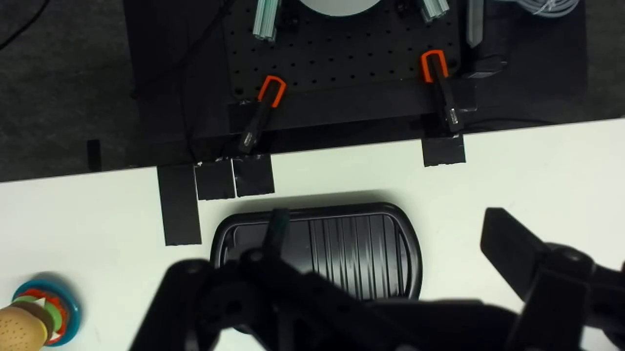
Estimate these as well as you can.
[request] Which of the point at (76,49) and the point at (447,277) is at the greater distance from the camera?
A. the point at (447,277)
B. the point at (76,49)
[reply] B.
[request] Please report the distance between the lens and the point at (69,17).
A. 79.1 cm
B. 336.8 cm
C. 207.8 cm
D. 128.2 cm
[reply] D.
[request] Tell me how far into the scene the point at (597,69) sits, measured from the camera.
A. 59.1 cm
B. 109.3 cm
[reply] B.
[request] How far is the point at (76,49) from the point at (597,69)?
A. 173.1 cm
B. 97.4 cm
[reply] A.
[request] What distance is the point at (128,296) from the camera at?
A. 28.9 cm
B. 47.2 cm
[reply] B.
